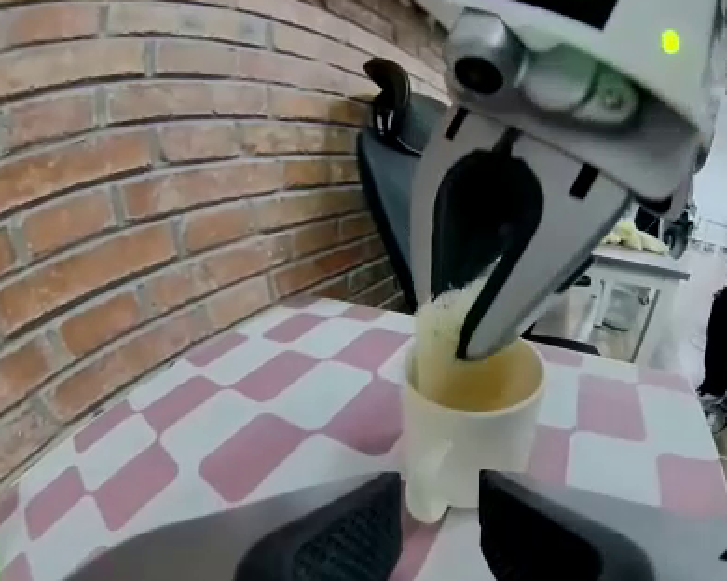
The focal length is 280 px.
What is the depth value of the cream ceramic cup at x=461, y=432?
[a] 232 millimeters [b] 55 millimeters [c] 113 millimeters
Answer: [c] 113 millimeters
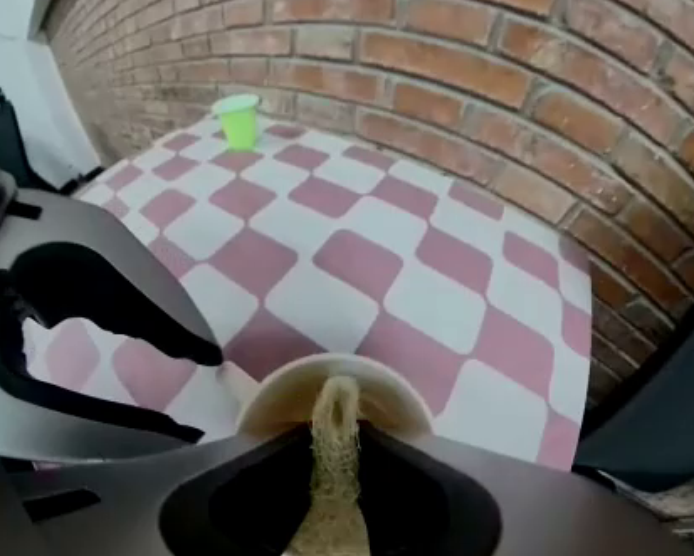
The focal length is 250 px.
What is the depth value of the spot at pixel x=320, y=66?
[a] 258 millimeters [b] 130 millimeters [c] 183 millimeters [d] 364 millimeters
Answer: [d] 364 millimeters
